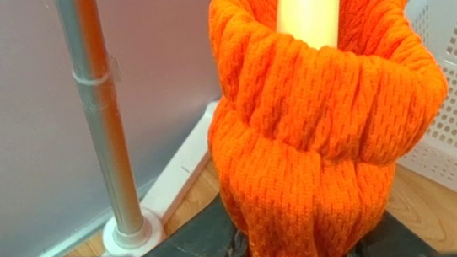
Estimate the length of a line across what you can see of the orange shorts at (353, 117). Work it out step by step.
Real span ≈ 3.5 cm
Edges: (212, 119), (435, 116)
Span in pixels = √((435 − 212)² + (119 − 116)²) = 223 px
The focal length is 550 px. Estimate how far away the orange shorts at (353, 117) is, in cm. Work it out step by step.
Depth = focal length × real span ÷ span in pixels = 550 × 3.5 ÷ 223 = 8.6 cm
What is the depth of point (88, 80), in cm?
33.7
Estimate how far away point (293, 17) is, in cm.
9.2
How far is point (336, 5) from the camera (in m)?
0.10
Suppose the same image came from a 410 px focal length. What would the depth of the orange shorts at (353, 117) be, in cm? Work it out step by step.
Depth = focal length × real span ÷ span in pixels = 410 × 3.5 ÷ 223 = 6.4 cm
